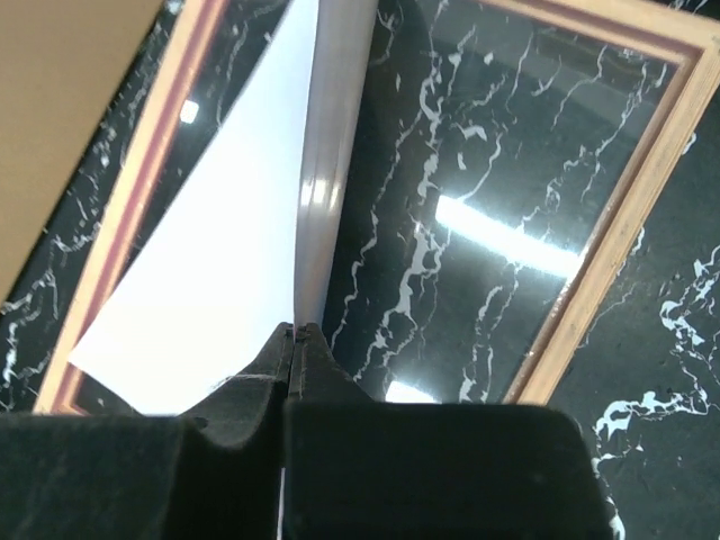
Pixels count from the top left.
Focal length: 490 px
Quick one: depth of pixel column 689, row 70?
Answer: 296 mm
What's the as-the-crow-flies distance from pixel column 689, row 70 to pixel column 124, row 180?
Answer: 374 mm
Given 800 mm, is pixel column 344, row 242 nearer the camera than that? Return a boolean.
Answer: true
Depth to pixel column 425, row 200, please.
Answer: 334 mm
Can you tell me whether pixel column 622, row 399 or pixel column 64, row 63 is closer to the camera?
Answer: pixel column 622, row 399
Q: distance between pixel column 375, row 145 and pixel column 344, row 242?
Answer: 70 mm
